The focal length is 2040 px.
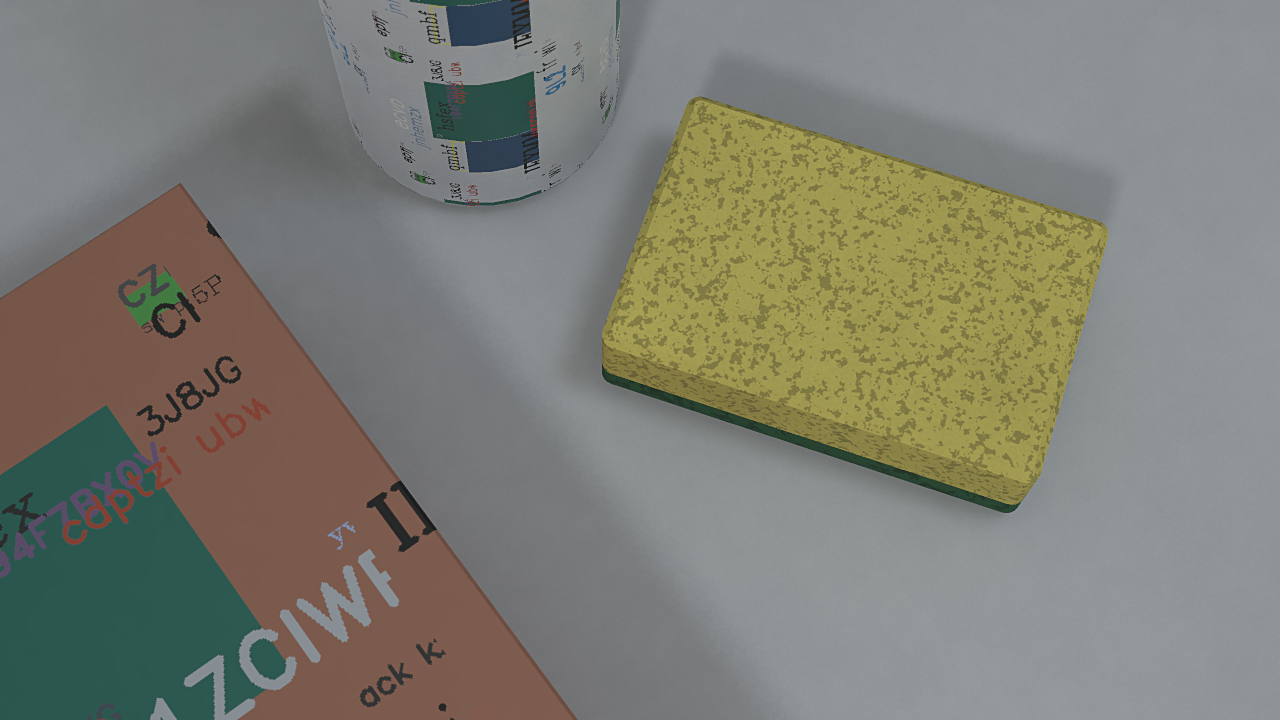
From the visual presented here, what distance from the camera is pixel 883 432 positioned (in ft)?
1.448

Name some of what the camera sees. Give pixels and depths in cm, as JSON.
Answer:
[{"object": "sponge", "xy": [854, 304], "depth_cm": 45.0}]

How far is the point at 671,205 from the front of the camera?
0.457 meters

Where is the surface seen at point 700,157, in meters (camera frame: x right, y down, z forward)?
(0.014, -0.046, 0.461)

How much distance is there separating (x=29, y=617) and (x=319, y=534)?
0.058 m

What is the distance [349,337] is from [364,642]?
0.331ft

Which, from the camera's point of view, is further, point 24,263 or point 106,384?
point 24,263

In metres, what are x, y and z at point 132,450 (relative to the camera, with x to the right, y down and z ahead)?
(-0.101, 0.018, 0.406)

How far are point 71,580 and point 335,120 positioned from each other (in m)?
0.144

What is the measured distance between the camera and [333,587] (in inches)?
15.65

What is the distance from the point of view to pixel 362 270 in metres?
0.480

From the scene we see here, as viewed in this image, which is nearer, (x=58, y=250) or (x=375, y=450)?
(x=375, y=450)

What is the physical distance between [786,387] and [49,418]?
0.154m

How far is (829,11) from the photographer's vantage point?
50.6 cm

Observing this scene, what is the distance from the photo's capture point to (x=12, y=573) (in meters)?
0.397

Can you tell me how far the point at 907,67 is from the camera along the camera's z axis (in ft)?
1.643

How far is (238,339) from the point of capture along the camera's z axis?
415 millimetres

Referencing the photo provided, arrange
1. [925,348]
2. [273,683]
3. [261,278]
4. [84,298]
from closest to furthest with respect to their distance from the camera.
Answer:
1. [273,683]
2. [84,298]
3. [925,348]
4. [261,278]
